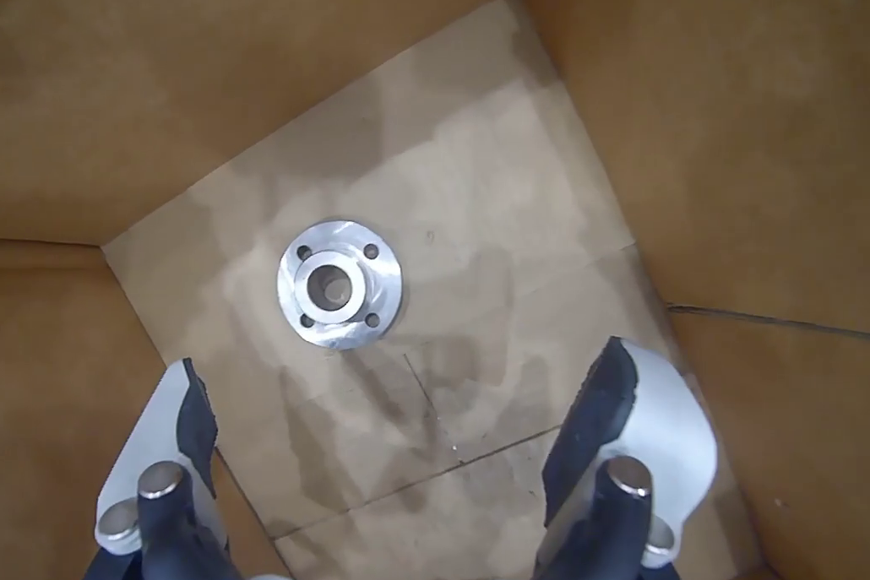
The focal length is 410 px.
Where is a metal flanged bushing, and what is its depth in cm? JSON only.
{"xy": [340, 279], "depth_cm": 18.6}
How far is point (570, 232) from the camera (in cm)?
17.1
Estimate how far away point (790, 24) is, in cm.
6.9
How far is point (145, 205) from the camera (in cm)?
18.1
